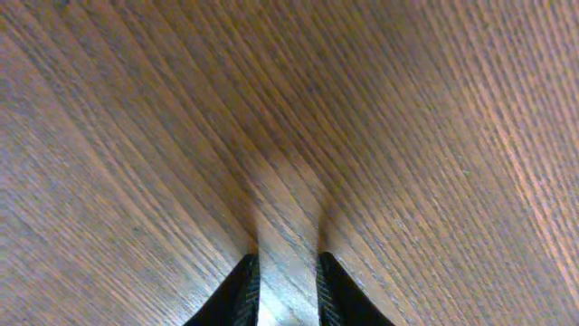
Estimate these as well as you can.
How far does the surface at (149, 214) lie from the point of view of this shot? 9.1 centimetres
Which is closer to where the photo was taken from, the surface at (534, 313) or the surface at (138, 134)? The surface at (138, 134)
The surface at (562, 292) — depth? 11.3 centimetres
